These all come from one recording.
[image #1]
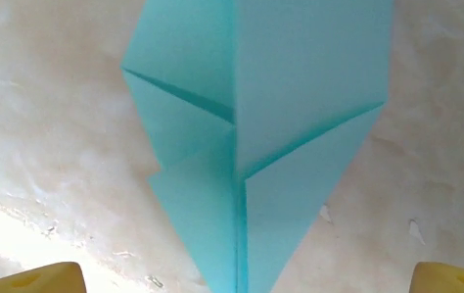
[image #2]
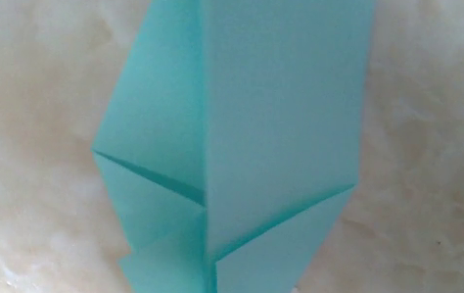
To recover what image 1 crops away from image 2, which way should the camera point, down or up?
up
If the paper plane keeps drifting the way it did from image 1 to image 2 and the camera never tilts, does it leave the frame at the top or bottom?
bottom
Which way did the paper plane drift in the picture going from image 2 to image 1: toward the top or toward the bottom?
toward the top
